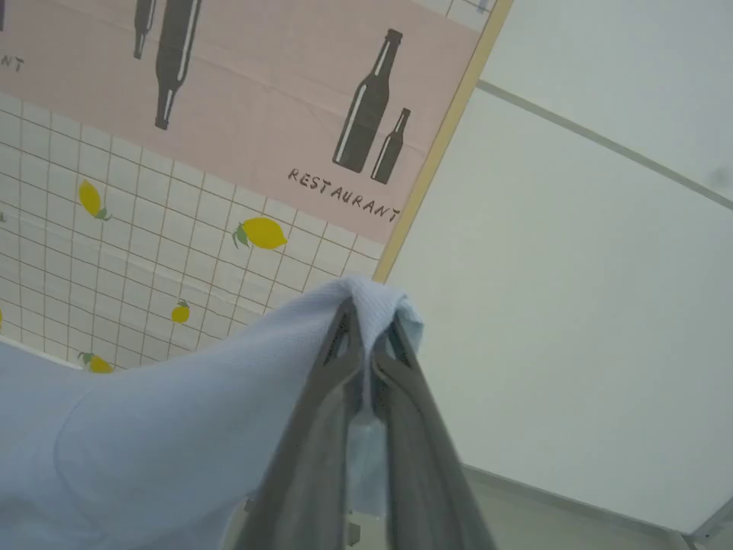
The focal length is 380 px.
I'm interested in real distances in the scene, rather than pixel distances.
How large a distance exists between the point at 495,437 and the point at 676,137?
753 millimetres

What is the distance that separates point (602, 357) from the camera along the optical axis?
2.792ft

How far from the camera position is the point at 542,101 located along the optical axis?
0.66 metres

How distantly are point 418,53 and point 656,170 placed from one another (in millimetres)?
521

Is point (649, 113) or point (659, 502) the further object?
point (659, 502)

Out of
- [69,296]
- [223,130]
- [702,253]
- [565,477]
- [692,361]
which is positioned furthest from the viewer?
[565,477]

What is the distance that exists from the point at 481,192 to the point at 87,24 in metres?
0.67

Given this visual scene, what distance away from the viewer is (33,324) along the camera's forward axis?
2.228 feet

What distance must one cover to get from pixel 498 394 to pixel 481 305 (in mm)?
247

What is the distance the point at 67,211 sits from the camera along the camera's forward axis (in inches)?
23.13

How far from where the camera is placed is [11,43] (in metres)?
0.49

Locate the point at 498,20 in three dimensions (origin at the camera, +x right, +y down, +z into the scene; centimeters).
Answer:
(16.4, -31.7, 46.3)

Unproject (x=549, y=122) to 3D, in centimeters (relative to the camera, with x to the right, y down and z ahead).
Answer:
(32.6, -27.1, 67.2)

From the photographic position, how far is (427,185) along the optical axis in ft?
1.79

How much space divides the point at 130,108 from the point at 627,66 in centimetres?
79.7

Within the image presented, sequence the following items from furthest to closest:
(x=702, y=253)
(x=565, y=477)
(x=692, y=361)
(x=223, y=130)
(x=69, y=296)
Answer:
(x=565, y=477) → (x=692, y=361) → (x=702, y=253) → (x=69, y=296) → (x=223, y=130)

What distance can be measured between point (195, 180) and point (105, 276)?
25.1 cm

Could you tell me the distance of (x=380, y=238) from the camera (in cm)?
57.7

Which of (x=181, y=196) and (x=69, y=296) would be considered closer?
(x=181, y=196)

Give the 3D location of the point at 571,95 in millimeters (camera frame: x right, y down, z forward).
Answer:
(356, -311, 653)

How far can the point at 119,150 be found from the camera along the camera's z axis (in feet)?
1.79

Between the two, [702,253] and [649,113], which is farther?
[702,253]

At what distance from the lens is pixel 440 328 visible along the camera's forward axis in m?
0.84
